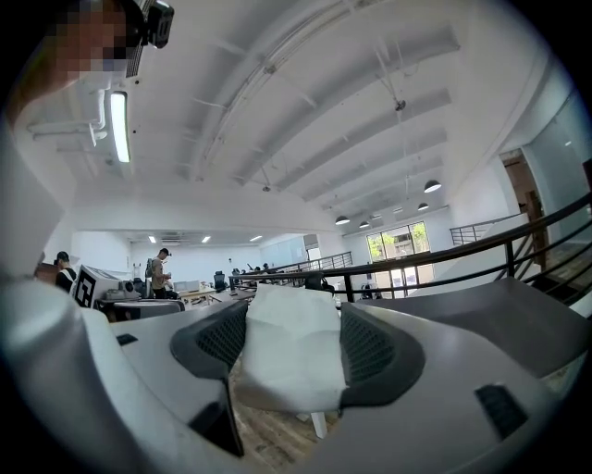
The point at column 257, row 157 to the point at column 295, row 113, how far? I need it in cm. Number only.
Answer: 145.7
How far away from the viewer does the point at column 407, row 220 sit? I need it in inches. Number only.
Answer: 218.2
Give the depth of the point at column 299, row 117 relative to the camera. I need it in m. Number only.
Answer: 2.277
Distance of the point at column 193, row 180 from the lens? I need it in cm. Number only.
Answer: 291.5
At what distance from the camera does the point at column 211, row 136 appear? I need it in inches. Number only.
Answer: 76.6
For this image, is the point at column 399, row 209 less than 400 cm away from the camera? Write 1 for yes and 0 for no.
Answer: 0
